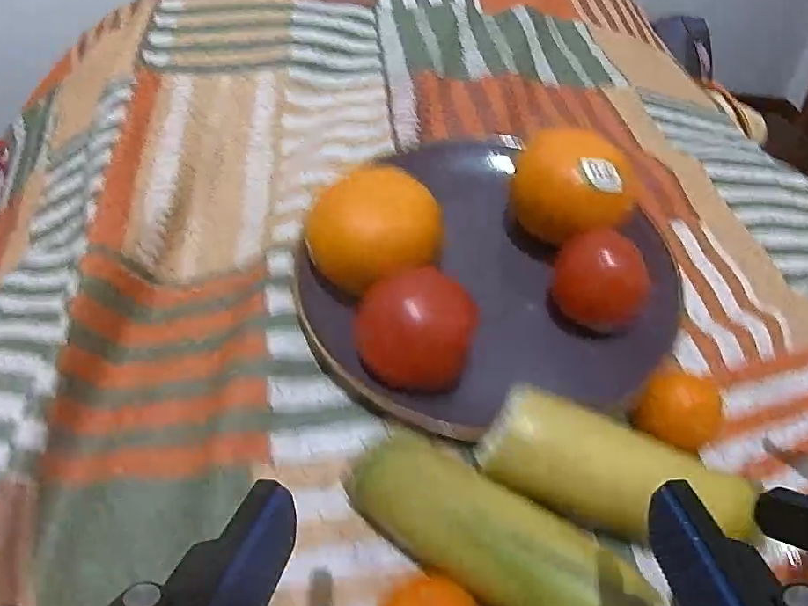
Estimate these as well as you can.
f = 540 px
1. Which lies at the greater depth: the sticker near (597,171) or the red fruit near (416,318)?
the sticker
2. Before I do anything, I need to know how wide the red fruit near (416,318) is.
4.6 centimeters
3. Compute the depth of the dark purple plate in camera coordinates.
25.5 centimeters
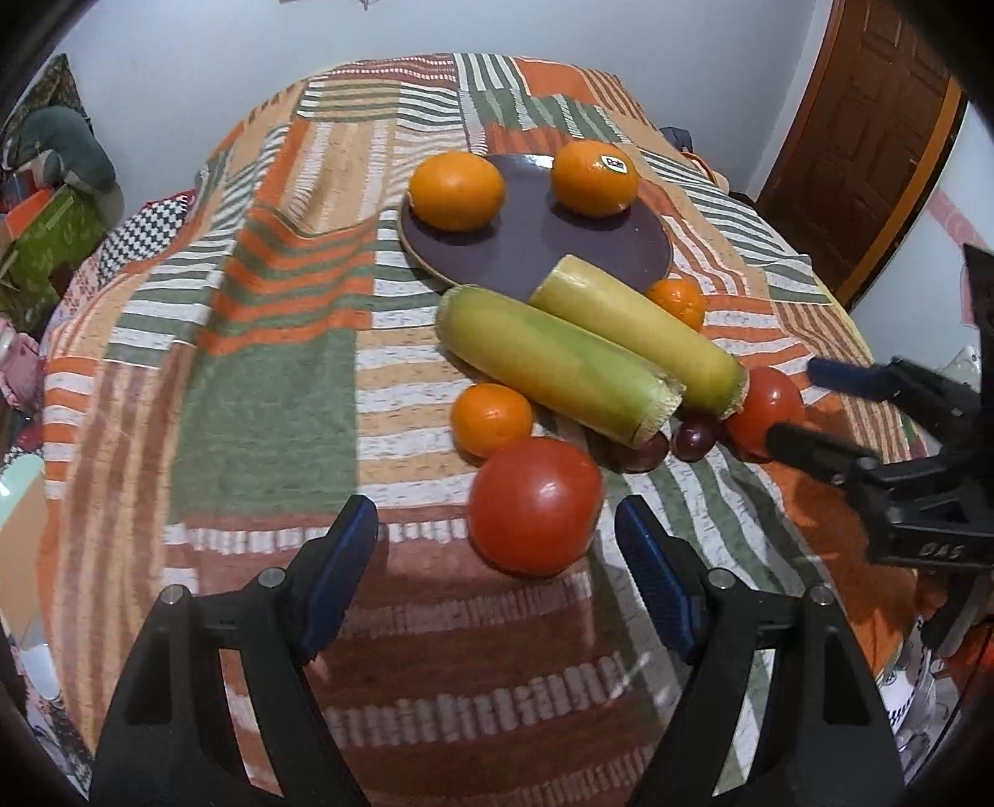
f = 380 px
4. Which lies at the greater depth: the red fruit near (536,497) or the striped patchwork blanket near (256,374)?
the striped patchwork blanket
5. Compute the depth of the dark purple plate in camera coordinates.
23.8 centimeters
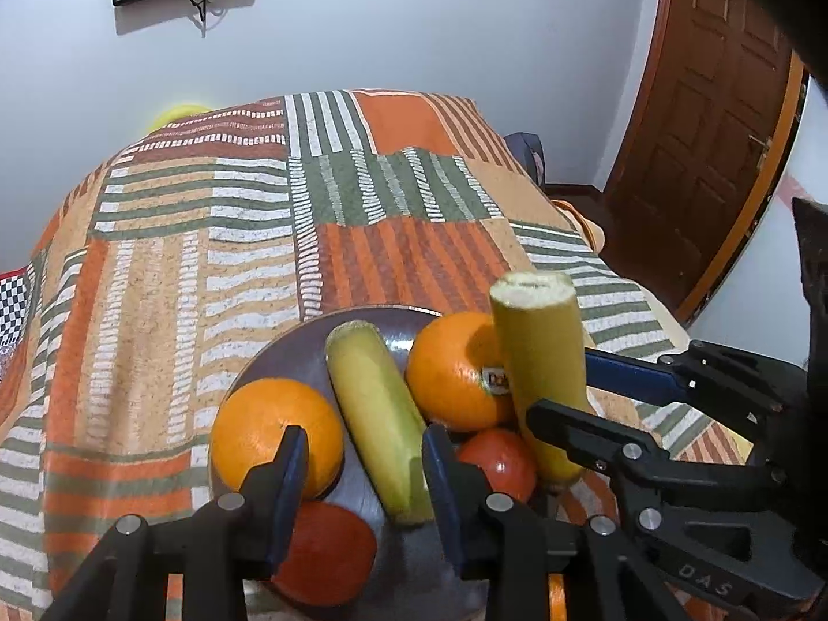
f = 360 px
6. Compute the depth of the yellow cut stalk near (383,419) in camera coordinates.
16.7 centimeters
